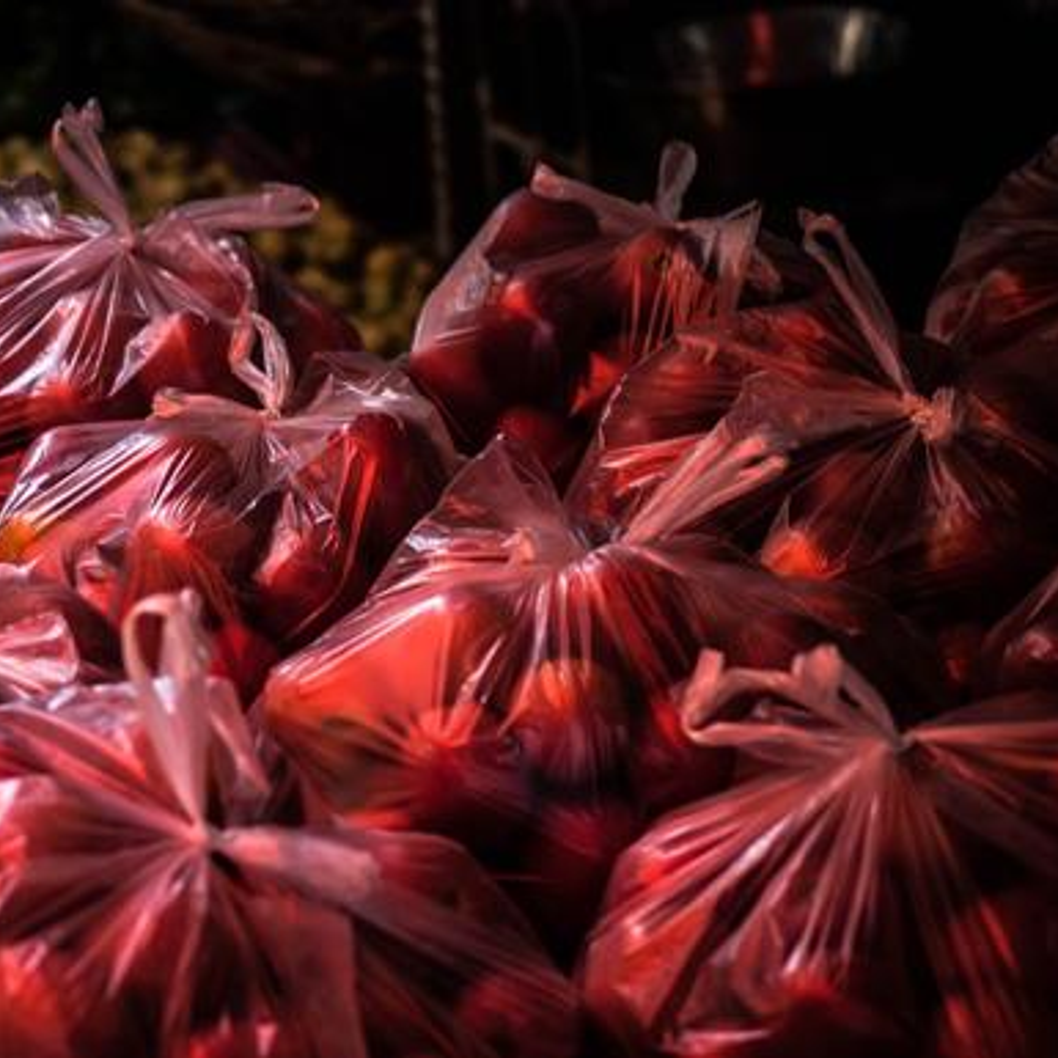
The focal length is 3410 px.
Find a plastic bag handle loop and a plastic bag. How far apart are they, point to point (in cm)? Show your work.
Plastic bag handle loop: at (171, 691), depth ~ 130.0 cm
Plastic bag: at (548, 669), depth ~ 139.0 cm
Offset in the image plane ~ 15.2 cm
Depth offset = 139.0 - 130.0 = 9.0 cm
Total distance = sqrt(offset in the image plane**2 + depth offset**2) = sqrt(15.2**2 + 9.0**2) = 17.7 cm
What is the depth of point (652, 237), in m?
1.813
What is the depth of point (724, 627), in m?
1.424
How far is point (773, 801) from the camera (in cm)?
131.5
